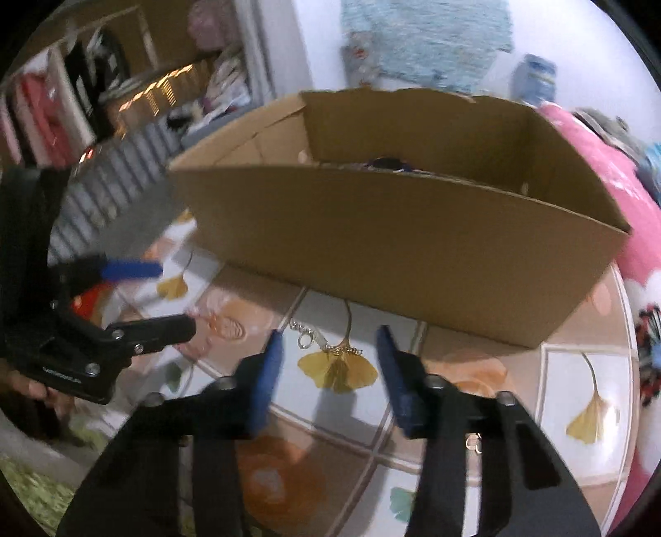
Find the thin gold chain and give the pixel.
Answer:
(312, 337)

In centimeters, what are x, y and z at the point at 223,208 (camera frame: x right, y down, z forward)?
(-7.3, -4.6, 16.5)

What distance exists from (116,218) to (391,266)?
100.11 inches

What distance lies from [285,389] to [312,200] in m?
0.119

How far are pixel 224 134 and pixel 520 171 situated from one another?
326 mm

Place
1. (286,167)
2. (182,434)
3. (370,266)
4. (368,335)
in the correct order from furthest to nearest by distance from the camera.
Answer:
(368,335)
(370,266)
(286,167)
(182,434)

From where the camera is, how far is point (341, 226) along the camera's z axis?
128 mm

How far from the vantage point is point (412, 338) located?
16.1 cm

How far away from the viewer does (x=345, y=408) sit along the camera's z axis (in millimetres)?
140

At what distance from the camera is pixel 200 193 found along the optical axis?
6.49 inches

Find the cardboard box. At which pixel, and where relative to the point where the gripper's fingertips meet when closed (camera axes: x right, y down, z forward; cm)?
(393, 247), offset (3.1, -4.9, -0.6)

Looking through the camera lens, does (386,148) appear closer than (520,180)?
No

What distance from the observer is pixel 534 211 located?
6.9cm

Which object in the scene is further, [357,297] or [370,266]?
[357,297]

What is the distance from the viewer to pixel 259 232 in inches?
6.68

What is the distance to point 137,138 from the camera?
1622mm

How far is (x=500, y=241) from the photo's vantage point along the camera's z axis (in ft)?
0.289

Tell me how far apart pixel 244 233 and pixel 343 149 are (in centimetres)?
21.3

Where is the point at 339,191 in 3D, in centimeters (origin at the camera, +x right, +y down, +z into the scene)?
(0.5, -3.6, 10.9)
